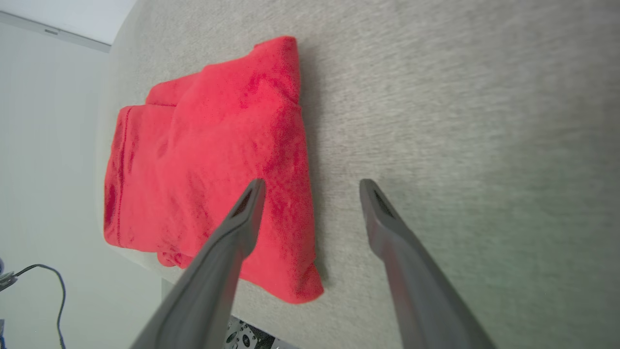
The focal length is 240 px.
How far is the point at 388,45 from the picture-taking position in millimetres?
108

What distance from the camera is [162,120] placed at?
201 mm

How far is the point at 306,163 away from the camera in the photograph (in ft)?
0.425

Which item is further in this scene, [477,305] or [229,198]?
[229,198]

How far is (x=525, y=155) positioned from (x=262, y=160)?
108 mm

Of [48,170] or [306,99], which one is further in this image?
[48,170]

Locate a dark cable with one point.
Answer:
(63,292)

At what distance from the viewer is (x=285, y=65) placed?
0.120m

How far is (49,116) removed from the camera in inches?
26.94

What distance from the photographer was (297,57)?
0.408 feet

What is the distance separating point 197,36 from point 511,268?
27.4 cm

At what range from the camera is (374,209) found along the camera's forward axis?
0.087 metres

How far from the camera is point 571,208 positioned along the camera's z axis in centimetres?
7.5

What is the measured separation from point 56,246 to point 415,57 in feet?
3.201

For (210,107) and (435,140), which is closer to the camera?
(435,140)

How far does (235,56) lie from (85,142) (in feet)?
2.870

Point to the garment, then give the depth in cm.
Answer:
[208, 160], 14.0 cm

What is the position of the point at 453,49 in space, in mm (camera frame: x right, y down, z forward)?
(58, -49, 93)

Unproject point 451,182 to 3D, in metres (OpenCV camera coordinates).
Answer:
(0.058, 0.004, 0.096)
